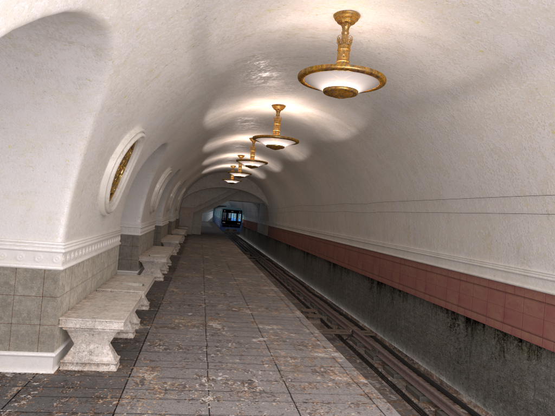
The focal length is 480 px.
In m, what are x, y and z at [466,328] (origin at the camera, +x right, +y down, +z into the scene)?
(3.09, 1.96, 7.83)

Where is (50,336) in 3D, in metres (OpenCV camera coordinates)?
(-2.14, 1.21, 4.53)

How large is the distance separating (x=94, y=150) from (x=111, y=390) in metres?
2.27

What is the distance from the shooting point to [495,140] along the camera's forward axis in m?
6.36

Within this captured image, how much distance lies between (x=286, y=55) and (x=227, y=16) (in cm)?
218

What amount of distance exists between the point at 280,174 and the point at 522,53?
15.9 m

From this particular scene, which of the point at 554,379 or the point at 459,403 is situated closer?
the point at 554,379

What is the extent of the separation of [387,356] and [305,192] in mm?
10153

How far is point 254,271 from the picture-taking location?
13.9 m

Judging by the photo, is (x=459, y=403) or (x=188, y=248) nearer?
(x=459, y=403)

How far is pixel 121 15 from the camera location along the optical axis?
3333mm

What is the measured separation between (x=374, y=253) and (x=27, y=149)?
903 cm

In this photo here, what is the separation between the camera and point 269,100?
9.85 meters

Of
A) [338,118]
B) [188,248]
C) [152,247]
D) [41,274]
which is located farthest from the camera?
[188,248]

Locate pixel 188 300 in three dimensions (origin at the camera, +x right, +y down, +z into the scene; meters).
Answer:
(-1.60, 1.66, 8.60)

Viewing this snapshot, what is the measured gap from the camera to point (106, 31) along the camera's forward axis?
3378mm

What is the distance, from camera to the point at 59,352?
187 inches

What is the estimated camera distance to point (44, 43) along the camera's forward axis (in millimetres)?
3594

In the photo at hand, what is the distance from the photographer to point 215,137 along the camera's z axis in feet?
44.3

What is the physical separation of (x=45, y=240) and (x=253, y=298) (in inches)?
212

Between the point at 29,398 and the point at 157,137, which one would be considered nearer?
the point at 29,398

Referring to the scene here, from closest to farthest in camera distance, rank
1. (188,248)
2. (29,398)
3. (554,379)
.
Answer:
(29,398) < (554,379) < (188,248)

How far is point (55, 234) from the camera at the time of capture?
179 inches
